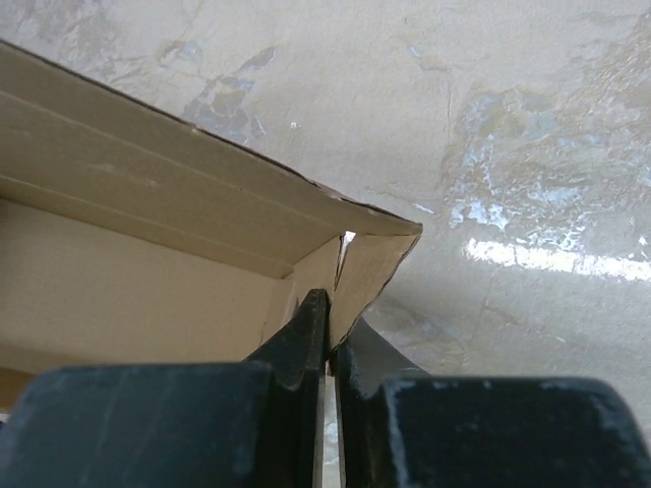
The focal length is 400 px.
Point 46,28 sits 16.9 inches from the camera.
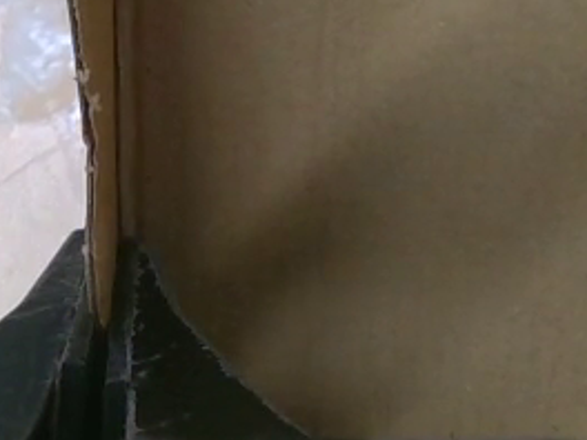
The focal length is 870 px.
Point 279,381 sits 7.0 inches from the camera.
